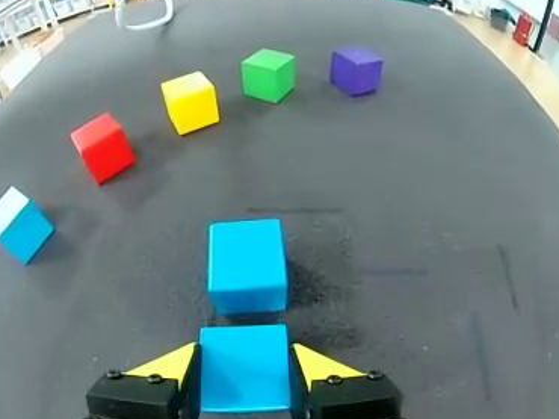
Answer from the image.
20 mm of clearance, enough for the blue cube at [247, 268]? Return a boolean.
False
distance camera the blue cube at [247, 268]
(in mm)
121 mm.
